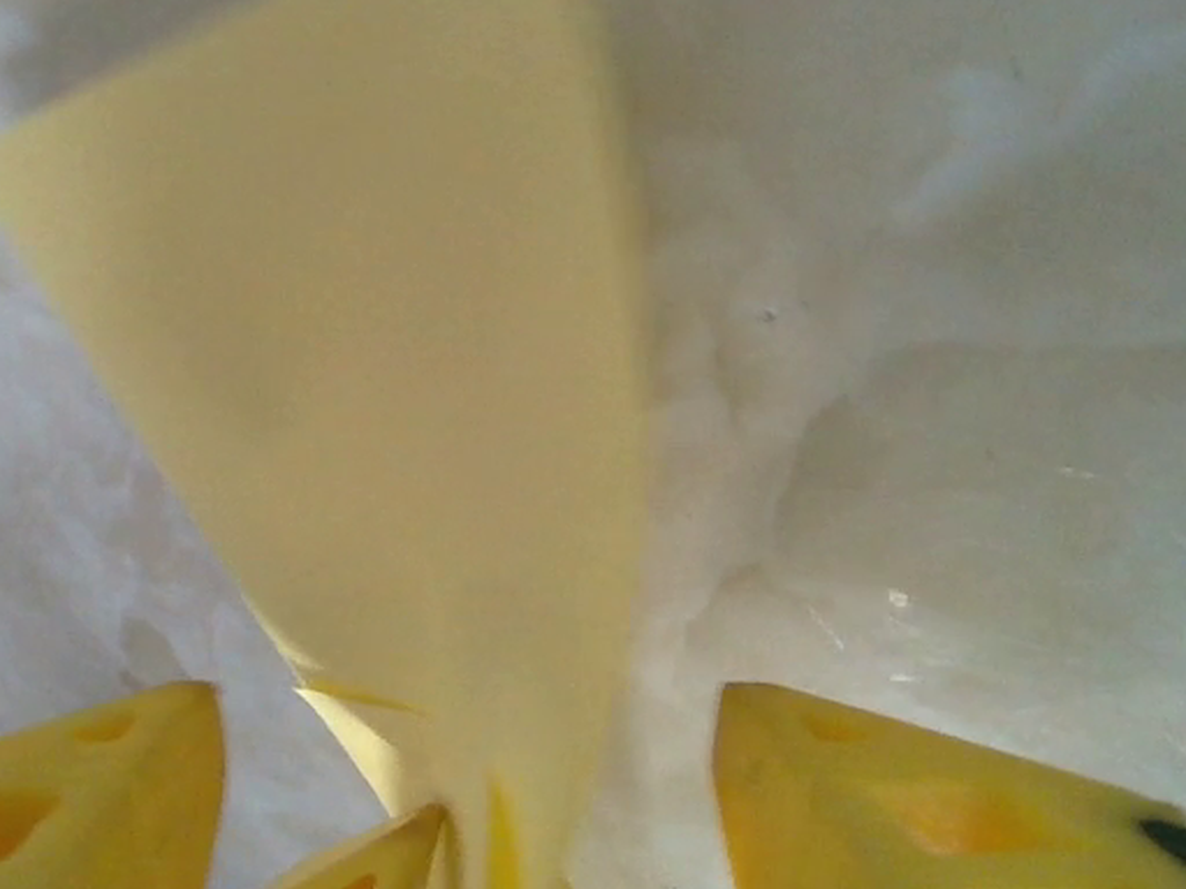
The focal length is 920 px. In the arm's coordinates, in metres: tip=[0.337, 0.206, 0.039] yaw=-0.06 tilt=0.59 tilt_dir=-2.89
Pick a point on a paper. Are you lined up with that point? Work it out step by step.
Paper: at (327, 237)
Where the gripper would land: (577, 577)
Offset right in the image ≈ -0.037 m
Offset up in the image ≈ 0.035 m
Image right, in the arm's axes = (cos(yaw), sin(yaw)) = (cos(-0.06), sin(-0.06)) = (0.998, -0.060)
Image up, in the arm's axes = (-sin(yaw), cos(yaw)) = (0.060, 0.998)
Move = offset right * image right + offset up * image up = -0.037 * (0.998, -0.060) + 0.035 * (0.060, 0.998) = (-0.035, 0.037) m
New position = tip + move = (0.337, 0.206) + (-0.035, 0.037) = (0.302, 0.243) m
Length of the move = sqrt((-0.035)^2 + 0.037^2) = 0.051 m
Lined up (within 0.02 m)? 0.051 >= 0.02, so no
